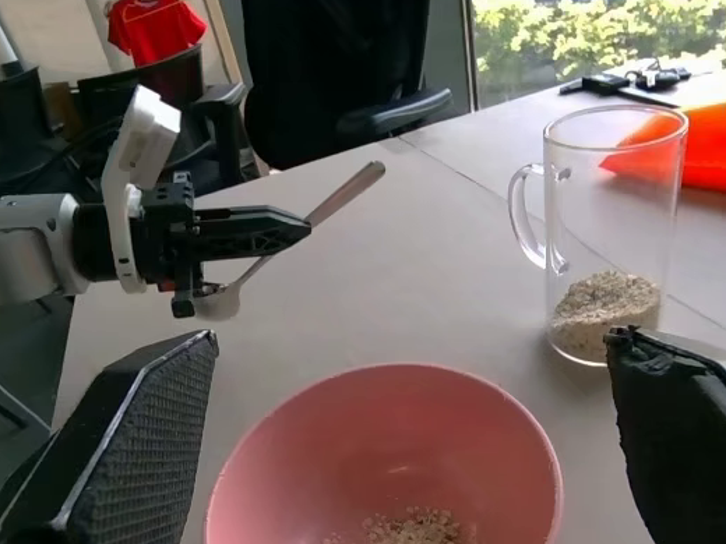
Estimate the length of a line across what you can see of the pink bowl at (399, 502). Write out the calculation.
Real size ~ 12.6 cm
Edges: (210, 502), (561, 502)
Size in pixels = 561 - 210 = 351 px
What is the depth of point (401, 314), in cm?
37.6
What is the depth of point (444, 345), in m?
0.35
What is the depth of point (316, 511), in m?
0.24
